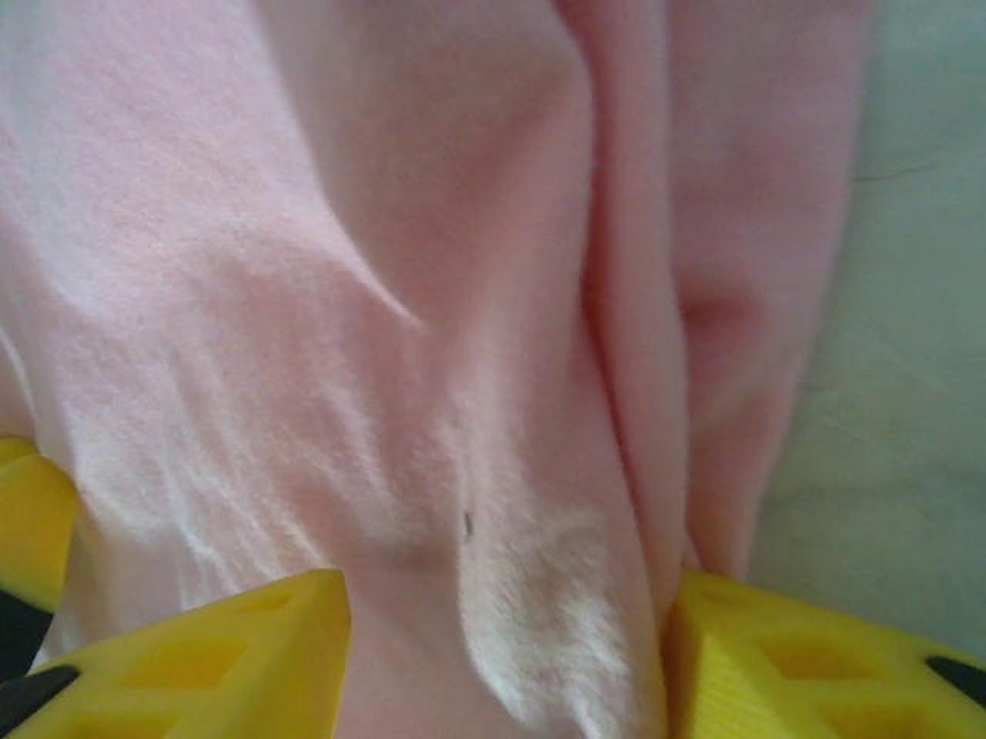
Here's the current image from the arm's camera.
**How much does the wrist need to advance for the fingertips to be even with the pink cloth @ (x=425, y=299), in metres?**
0.019 m in the pointing direction.

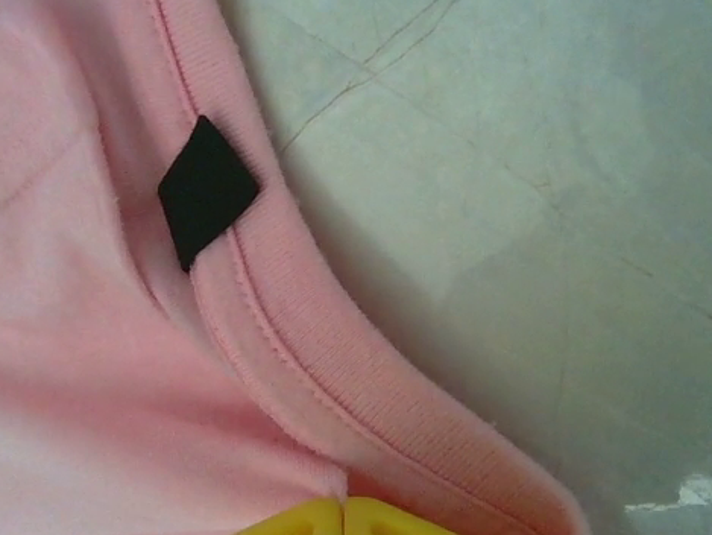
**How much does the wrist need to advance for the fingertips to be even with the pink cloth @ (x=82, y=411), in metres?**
0.035 m in the pointing direction.

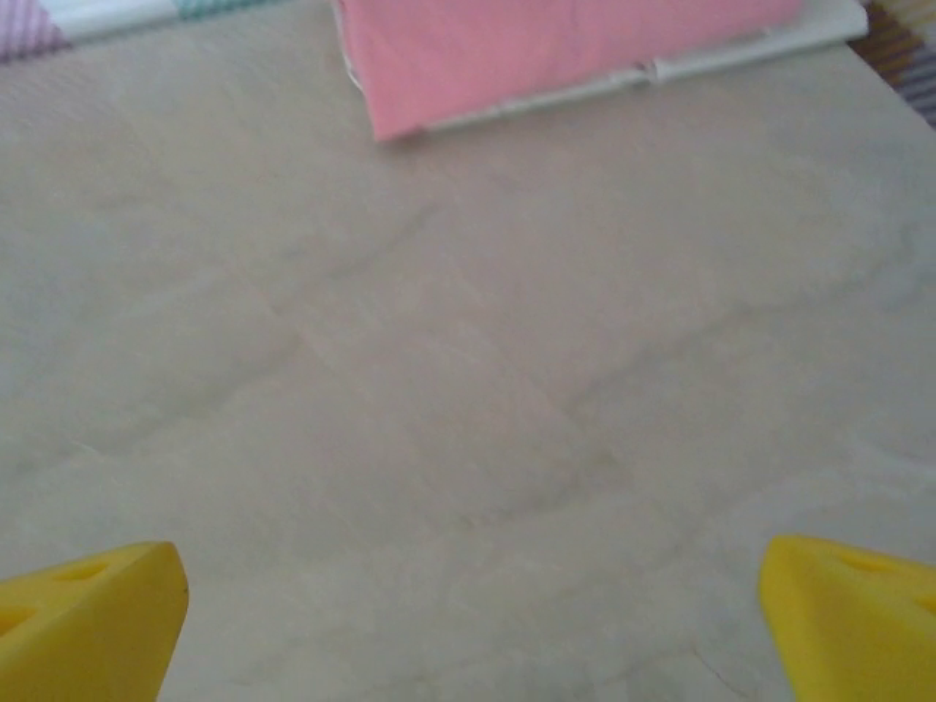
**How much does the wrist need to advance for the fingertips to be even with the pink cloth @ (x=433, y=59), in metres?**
0.261 m in the pointing direction.

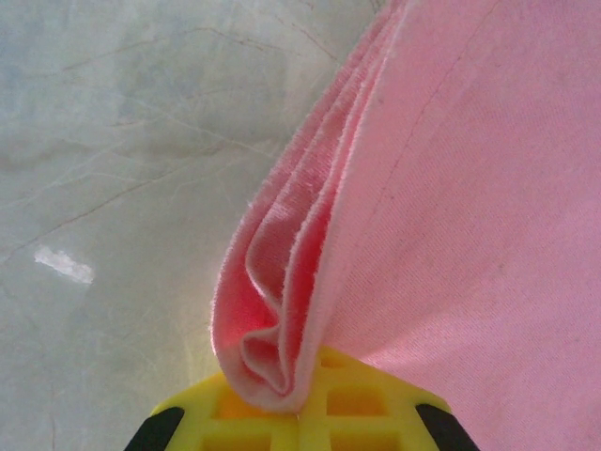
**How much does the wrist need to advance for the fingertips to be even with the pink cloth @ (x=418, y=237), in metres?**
0.007 m in the pointing direction.

